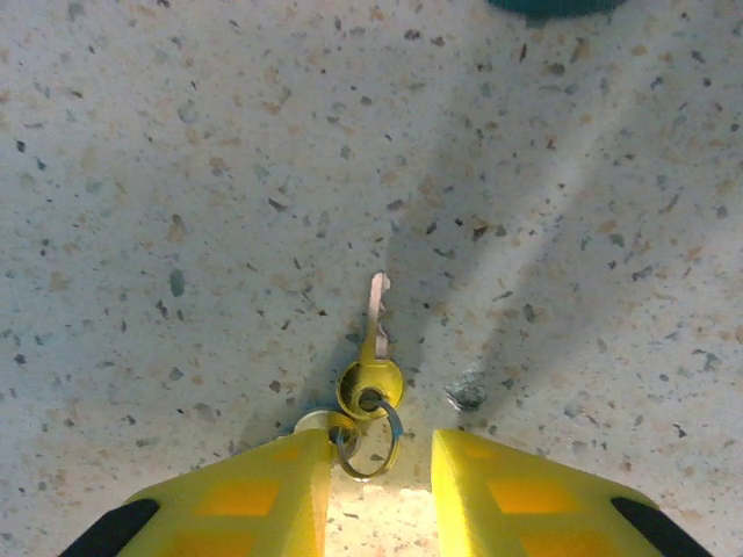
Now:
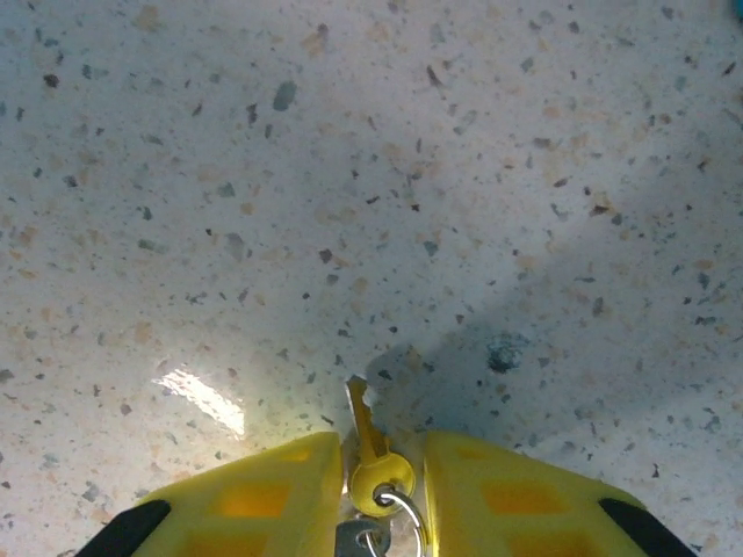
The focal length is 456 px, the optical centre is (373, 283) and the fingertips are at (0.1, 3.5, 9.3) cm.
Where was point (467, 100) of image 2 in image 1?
[313, 208]
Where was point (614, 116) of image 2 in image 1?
[444, 149]
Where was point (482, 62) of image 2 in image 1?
[308, 172]
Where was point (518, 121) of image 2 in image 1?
[365, 199]
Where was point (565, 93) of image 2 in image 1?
[391, 155]
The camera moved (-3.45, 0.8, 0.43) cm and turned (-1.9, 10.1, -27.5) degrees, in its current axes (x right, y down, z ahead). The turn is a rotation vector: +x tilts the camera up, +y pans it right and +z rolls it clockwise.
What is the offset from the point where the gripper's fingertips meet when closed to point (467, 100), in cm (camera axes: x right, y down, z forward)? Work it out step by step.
Same point in image 1: (313, 208)
Lens distortion: small
Without the rotation = (313, 208) rotated by (1.9, -10.1, 27.5) degrees = (278, 151)
Shift in x = 278 − 467 = -189 px
Pixels from centre = 278 − 373 = -95 px
Depth = (focal length × move right − pixels from centre × move ahead) ÷ shift = (456 × (-3.45) − (-95) × 0.43) ÷ (-189) = (-1573.2 − (-40.85)) ÷ (-189) = -1532.35 ÷ (-189) = 8.1 cm
Right of the camera = (x − centre x) × depth ÷ focal length = (467 − 373) × 8.1 ÷ 456 = 1.7 cm
Down from the camera = (y − centre y) × depth ÷ focal length = (100 − 283) × 8.1 ÷ 456 = -3.3 cm
From the fingertips = (right, down, depth) − fingertips = (1.7, -3.3, 8.1) − (0.1, 3.5, 9.3) = (1.6, -6.8, -1.2) cm
Between the fingers? no
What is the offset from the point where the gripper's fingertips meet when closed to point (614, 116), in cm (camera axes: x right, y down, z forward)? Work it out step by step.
Same point in image 1: (444, 149)
Lens distortion: small
Without the rotation = (444, 149) rotated by (1.9, -10.1, 27.5) degrees = (423, 165)
Shift in x = 423 − 614 = -191 px
Pixels from centre = 423 − 373 = 50 px
Depth = (focal length × move right − pixels from centre × move ahead) ÷ shift = (456 × (-3.45) − 50 × 0.43) ÷ (-191) = (-1573.2 − 21.5) ÷ (-191) = -1594.7 ÷ (-191) = 8.3 cm
Right of the camera = (x − centre x) × depth ÷ focal length = (614 − 373) × 8.3 ÷ 456 = 4.4 cm
Down from the camera = (y − centre y) × depth ÷ focal length = (116 − 283) × 8.3 ÷ 456 = -3.0 cm
From the fingertips = (right, down, depth) − fingertips = (4.4, -3.0, 8.3) − (0.1, 3.5, 9.3) = (4.3, -6.5, -1.0) cm
Between the fingers? no
